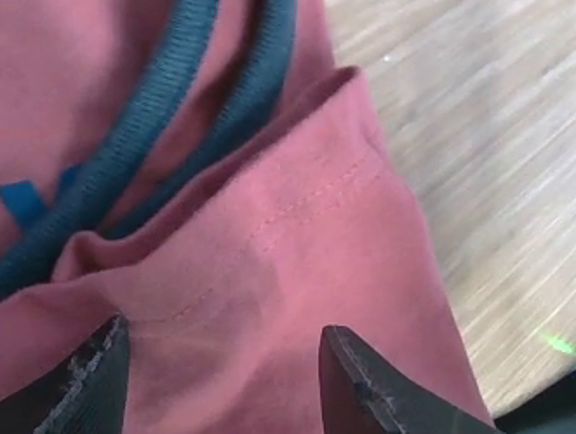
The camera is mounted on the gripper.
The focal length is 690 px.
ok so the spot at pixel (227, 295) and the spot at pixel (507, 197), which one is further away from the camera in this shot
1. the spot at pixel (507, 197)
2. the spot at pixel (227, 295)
1.

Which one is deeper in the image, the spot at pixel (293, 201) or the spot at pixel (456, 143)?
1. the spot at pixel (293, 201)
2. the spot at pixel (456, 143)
2.

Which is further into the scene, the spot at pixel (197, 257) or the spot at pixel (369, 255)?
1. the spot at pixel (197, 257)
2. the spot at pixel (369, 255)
2.

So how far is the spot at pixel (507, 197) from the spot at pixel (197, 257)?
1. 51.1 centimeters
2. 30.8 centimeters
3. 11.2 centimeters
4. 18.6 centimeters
4.

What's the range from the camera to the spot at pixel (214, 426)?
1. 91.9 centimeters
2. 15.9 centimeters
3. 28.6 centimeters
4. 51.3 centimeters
2.

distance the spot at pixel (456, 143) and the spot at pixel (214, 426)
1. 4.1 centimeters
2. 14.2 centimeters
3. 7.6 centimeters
2.

